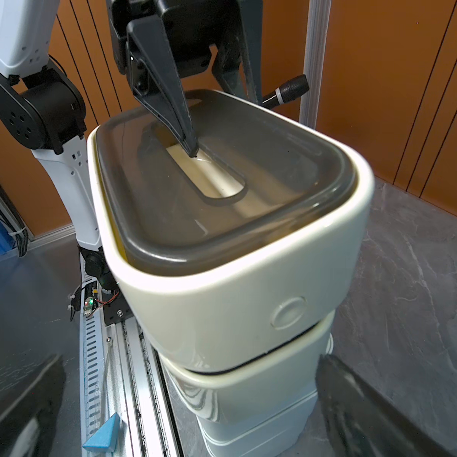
Work out how the tool tip must move in its own frame to touch the dark lid at pixel column 192, row 216. (Unit: centimetres) Round it. Leave out the unit. Positive means right and up and forward. Answer: (0, 4, 3)
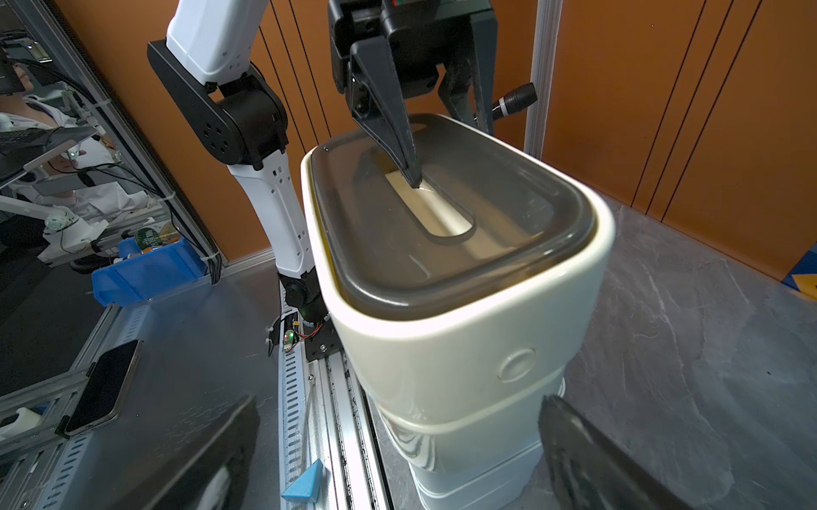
Work out how the tool tip must move in its own frame to touch the dark lid at pixel column 409, row 271. (Unit: centimetres) Round it. Leave out the unit. Positive means right and up and forward. Answer: (0, 4, 2)
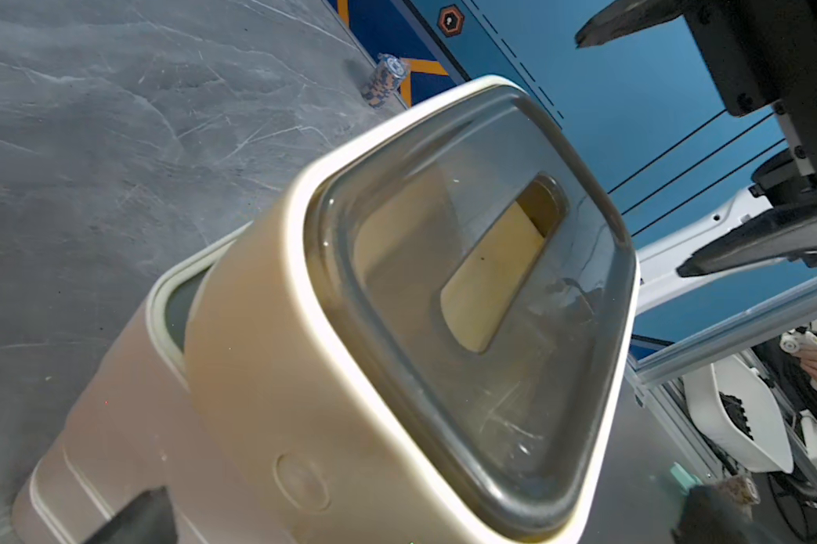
Work out how the tool tip must move in its own frame to touch the dark lid at pixel column 466, row 242. (Unit: centimetres) Round it. Leave out the unit. Positive means right and up and forward. Answer: (1, 1, 9)
